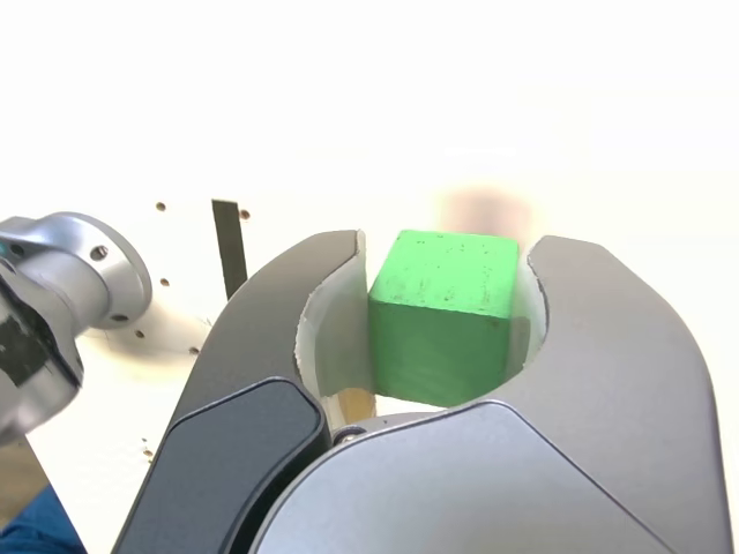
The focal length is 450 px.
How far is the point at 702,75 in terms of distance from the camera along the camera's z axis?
0.226 m

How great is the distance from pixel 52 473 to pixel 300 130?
1.825ft

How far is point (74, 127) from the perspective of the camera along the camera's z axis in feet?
0.997

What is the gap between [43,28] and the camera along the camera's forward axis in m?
0.273

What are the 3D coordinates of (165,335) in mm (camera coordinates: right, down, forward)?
(-174, 50, 390)

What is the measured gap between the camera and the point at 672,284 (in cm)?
28.4

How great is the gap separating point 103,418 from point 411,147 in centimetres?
43.0

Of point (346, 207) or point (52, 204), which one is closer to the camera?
point (346, 207)

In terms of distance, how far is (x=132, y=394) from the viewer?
17.40 inches

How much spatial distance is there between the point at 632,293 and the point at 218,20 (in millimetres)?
264

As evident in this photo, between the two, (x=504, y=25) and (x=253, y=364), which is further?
(x=504, y=25)

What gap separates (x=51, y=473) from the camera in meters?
0.554

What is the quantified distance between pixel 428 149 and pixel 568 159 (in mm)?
80

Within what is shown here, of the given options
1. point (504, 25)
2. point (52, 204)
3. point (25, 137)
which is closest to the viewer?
point (504, 25)

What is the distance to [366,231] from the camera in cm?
30.4

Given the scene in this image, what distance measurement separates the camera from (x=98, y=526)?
609mm

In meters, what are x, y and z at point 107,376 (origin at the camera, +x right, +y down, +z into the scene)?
(-0.251, 0.097, 0.435)

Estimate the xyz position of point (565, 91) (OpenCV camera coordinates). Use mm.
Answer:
(107, -100, 240)

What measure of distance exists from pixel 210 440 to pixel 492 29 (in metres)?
0.242

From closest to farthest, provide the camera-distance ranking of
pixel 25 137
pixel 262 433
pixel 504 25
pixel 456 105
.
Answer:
1. pixel 262 433
2. pixel 504 25
3. pixel 456 105
4. pixel 25 137

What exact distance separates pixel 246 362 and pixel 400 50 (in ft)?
0.722

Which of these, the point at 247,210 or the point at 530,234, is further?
the point at 247,210

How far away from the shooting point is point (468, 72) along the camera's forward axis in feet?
0.800
